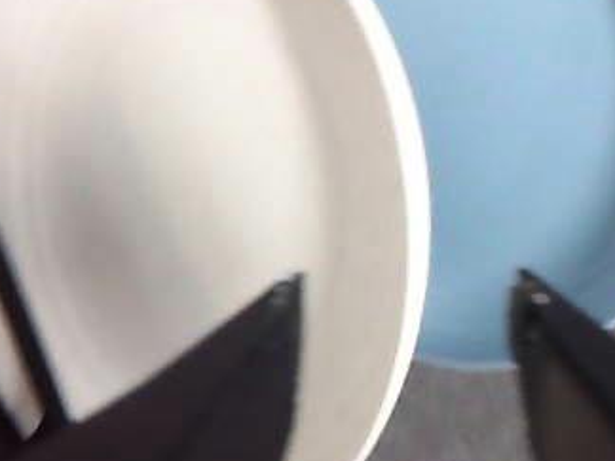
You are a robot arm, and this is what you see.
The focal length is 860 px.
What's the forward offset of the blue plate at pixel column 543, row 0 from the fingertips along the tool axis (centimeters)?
20.7 cm ahead.

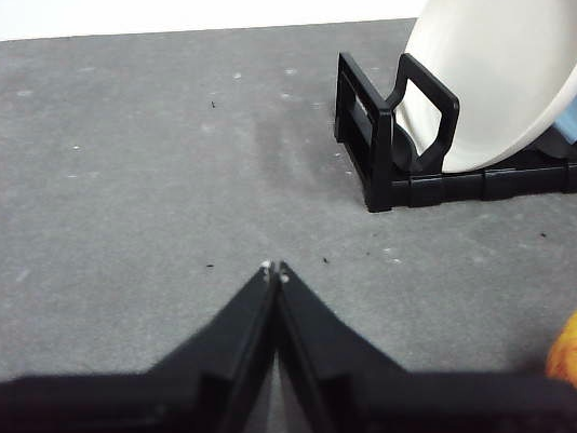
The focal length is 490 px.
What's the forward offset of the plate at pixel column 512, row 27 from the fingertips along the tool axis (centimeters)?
26.7 cm ahead.

